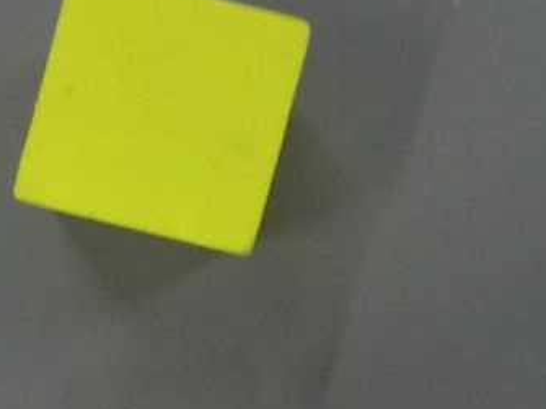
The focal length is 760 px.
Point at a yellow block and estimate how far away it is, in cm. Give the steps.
Position in the image: (167, 93)
Edges: (43, 80), (281, 140)
Apparent size = √((281 - 43)² + (140 - 80)²) = 245 px
Actual size ≈ 4.9 cm
Distance from the camera = focal length × actual size / apparent size = 760 × 4.9 / 245 = 15.2 cm
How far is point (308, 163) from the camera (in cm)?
20.1
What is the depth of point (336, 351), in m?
0.203
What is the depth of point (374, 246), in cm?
20.2
